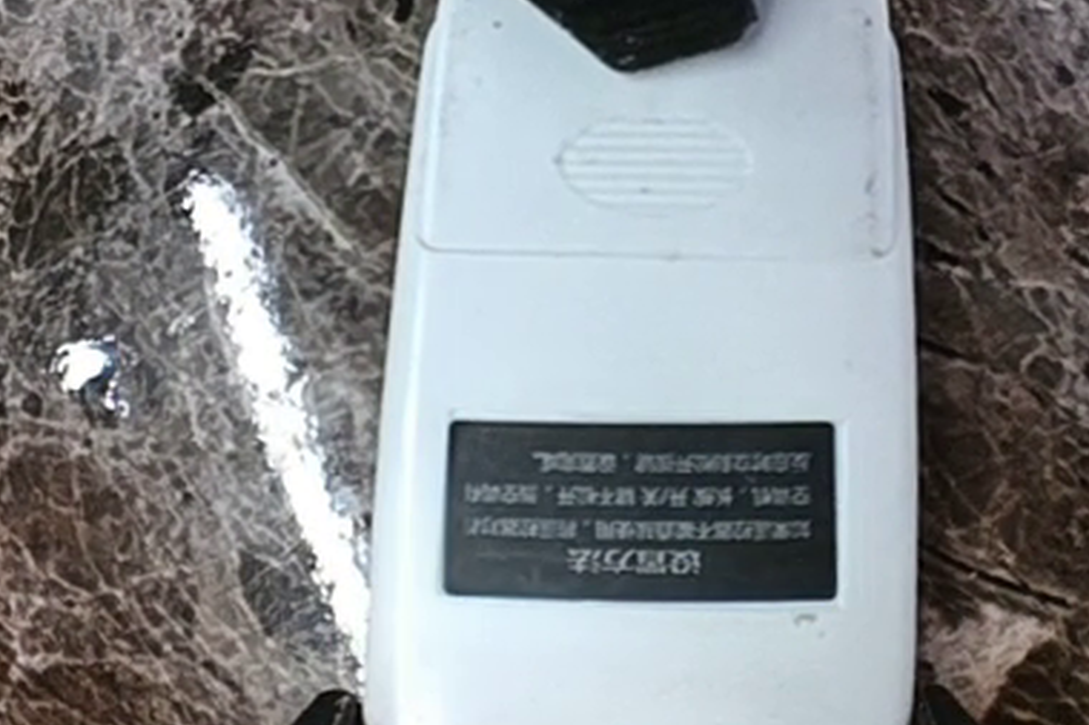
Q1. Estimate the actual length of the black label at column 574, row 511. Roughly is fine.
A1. about 4 centimeters

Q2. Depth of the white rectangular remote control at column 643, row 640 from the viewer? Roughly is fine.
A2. about 8 centimeters

